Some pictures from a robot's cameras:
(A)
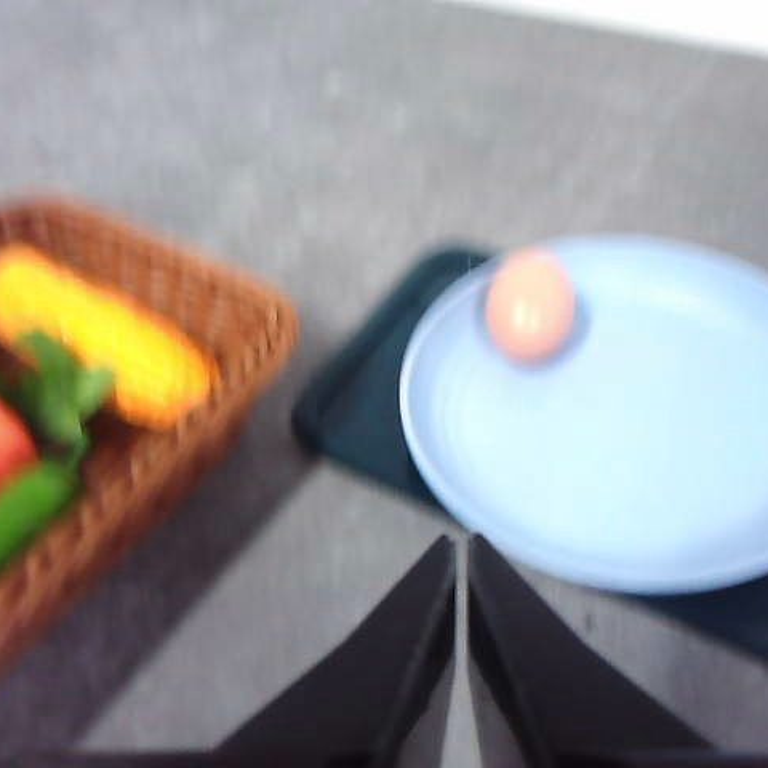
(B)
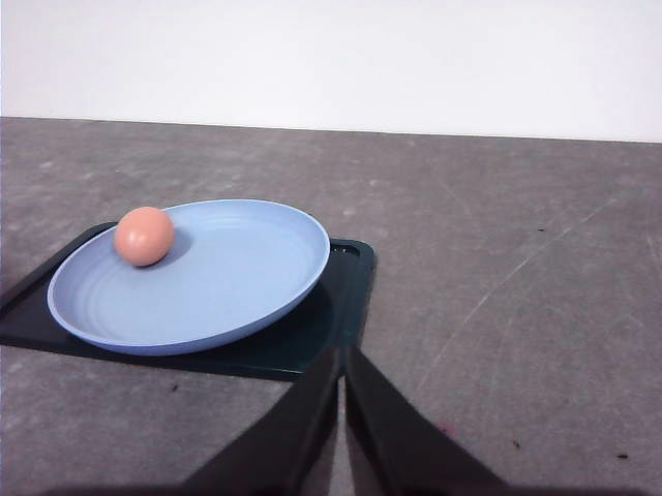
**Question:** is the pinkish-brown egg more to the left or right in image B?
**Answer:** left

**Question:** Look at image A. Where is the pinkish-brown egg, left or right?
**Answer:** right

